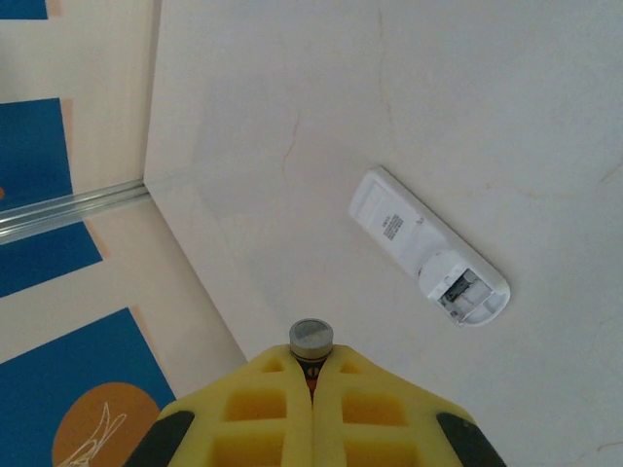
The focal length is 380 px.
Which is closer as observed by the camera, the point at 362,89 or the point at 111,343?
the point at 362,89

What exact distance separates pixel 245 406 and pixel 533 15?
0.800 feet

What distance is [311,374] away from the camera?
8.0cm

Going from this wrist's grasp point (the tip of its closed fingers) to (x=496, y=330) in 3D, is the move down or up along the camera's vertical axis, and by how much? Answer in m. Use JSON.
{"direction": "down", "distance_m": 0.041}

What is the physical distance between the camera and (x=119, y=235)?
0.793 metres

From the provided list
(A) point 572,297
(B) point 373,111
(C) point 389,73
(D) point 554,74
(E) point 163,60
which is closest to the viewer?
(D) point 554,74

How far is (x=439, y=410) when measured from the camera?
6.5 cm

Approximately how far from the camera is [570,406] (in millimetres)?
268

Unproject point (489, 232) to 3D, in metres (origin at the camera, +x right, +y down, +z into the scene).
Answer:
(0.127, -0.001, 0.269)

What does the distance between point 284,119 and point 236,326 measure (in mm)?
428

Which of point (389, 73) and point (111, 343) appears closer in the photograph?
point (389, 73)

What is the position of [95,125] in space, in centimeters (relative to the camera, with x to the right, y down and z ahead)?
(-36.2, -18.2, 64.3)

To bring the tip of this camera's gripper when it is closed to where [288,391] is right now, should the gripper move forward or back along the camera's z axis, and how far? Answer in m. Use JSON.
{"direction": "back", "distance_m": 0.023}

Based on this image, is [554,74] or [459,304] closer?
[554,74]

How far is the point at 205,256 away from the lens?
0.682m

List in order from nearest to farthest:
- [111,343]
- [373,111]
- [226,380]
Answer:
[226,380] → [373,111] → [111,343]

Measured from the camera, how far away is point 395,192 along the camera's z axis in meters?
0.301

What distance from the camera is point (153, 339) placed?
718mm

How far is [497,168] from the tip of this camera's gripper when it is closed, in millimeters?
212

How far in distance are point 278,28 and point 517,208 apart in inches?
10.32

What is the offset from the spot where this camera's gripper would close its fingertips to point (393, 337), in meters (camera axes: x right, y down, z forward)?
(0.083, 0.070, 0.288)

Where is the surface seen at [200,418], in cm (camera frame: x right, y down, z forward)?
(-1.8, 3.0, 6.2)

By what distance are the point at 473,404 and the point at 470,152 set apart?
0.729 ft

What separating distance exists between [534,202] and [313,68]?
0.699 ft

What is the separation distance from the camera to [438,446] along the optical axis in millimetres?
55

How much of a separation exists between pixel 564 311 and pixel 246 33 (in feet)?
1.228

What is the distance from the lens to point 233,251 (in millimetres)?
590
